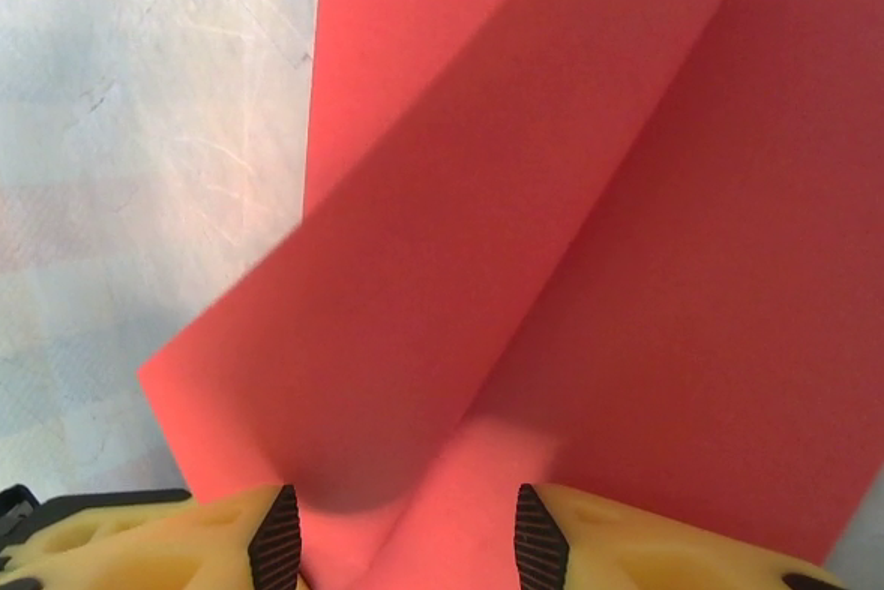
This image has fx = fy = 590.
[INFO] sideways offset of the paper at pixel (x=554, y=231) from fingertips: Right: 20 mm.
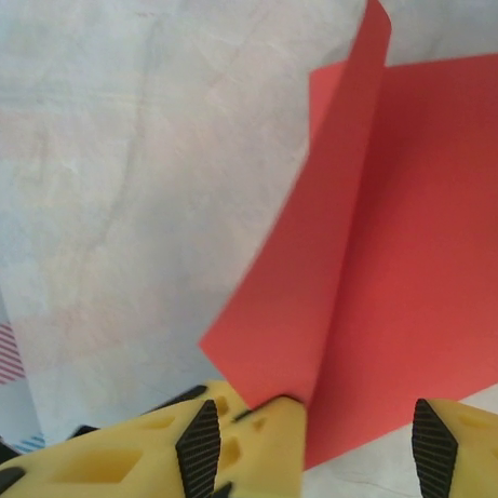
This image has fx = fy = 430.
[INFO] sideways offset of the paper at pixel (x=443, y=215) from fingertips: Right: 44 mm.
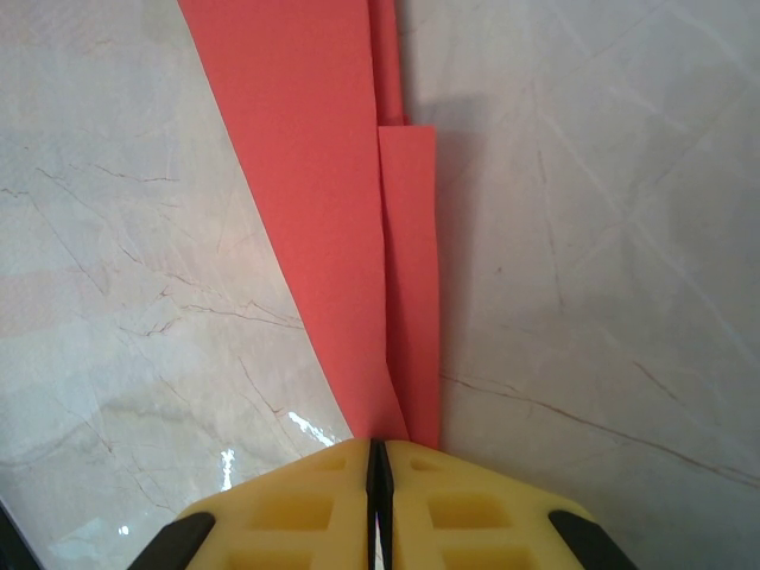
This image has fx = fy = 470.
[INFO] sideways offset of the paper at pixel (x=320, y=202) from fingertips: Left: 12 mm.
